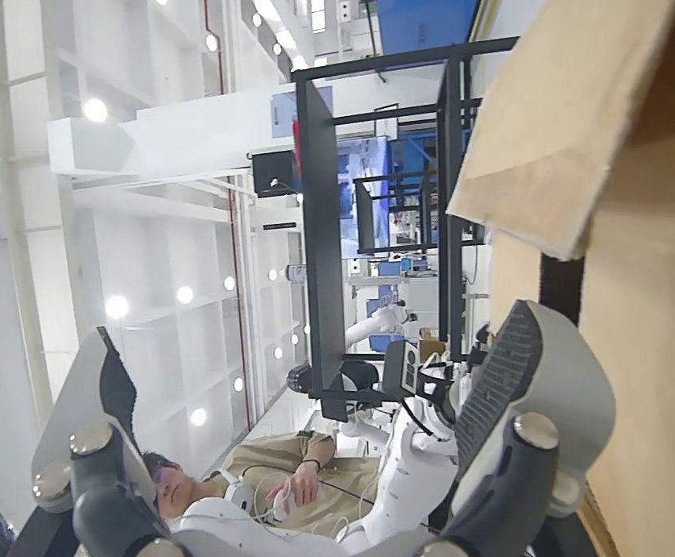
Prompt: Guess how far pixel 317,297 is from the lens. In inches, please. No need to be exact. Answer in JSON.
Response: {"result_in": 38}

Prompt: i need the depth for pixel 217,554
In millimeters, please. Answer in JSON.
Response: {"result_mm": 65}

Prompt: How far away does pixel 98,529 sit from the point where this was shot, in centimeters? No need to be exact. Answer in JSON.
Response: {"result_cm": 6}

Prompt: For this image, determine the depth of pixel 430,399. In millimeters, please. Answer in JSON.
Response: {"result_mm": 504}

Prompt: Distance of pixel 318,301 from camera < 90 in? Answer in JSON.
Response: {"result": true}

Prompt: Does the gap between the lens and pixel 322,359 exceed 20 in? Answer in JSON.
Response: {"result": true}

